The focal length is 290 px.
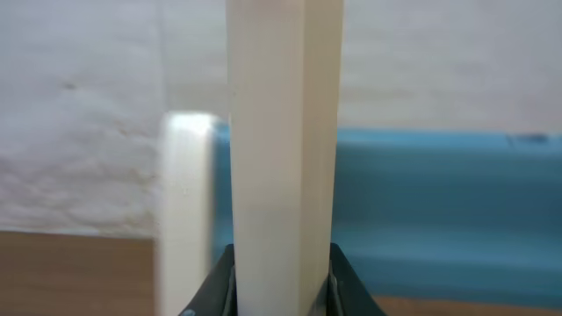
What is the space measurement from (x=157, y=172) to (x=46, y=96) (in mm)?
185

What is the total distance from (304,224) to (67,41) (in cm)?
45.6

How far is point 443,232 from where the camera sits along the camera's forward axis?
0.112m

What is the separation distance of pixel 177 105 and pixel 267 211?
365 mm

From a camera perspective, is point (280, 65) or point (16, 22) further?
point (16, 22)

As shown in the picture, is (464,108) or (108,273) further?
(108,273)

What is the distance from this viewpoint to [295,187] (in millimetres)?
64

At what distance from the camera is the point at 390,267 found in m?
0.115

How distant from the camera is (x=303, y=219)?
0.219 feet

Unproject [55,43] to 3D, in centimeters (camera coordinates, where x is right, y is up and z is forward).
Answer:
(-29.7, 15.6, 37.9)

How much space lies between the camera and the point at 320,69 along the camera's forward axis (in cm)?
6.4

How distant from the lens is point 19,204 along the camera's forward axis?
46.1 cm

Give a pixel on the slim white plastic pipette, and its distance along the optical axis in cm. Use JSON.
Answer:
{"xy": [281, 132], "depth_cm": 6.3}

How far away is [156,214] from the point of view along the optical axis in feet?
1.468

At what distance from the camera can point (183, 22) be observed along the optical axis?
36.2 centimetres

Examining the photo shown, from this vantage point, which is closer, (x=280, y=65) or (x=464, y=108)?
(x=280, y=65)

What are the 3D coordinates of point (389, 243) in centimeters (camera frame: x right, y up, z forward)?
(4.4, -3.3, 11.4)

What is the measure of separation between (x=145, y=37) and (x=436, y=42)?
36.9 cm
